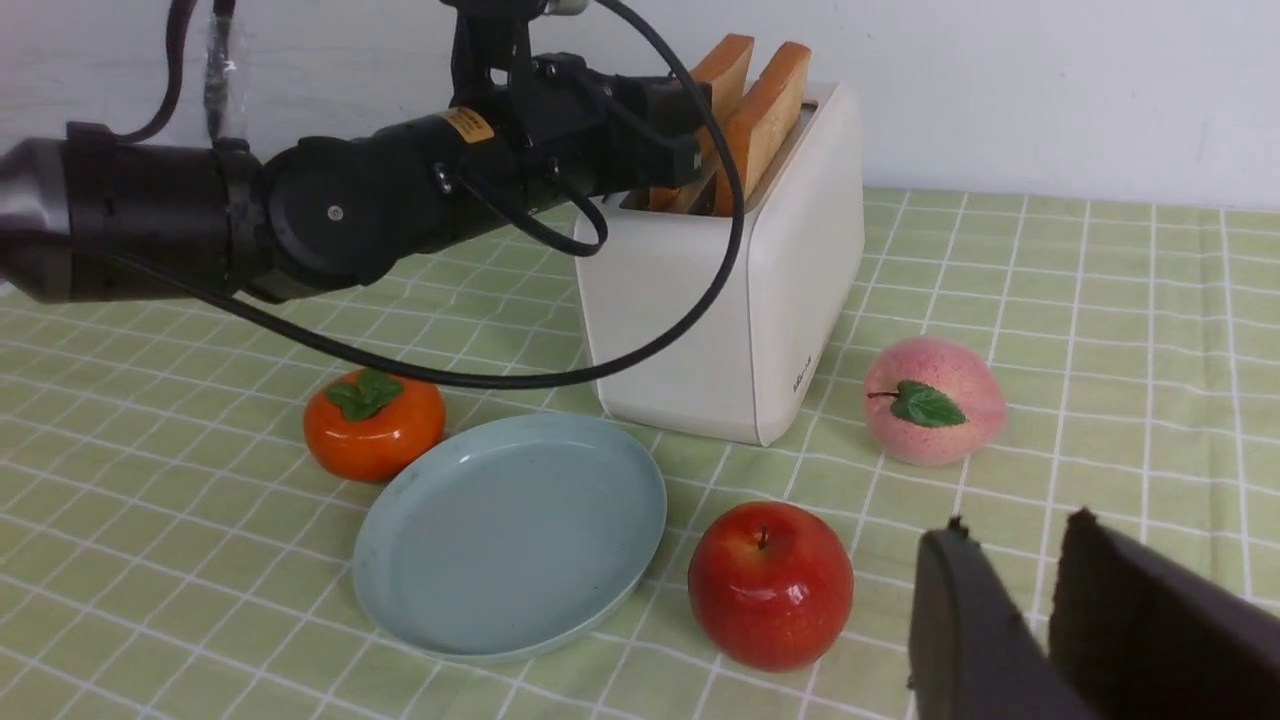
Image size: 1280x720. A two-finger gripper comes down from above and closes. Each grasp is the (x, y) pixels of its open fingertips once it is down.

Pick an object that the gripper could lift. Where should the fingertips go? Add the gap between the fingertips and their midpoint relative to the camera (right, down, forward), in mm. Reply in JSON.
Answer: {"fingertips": [[680, 599], [863, 581]], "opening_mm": 90, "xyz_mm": [55, 105, 446]}

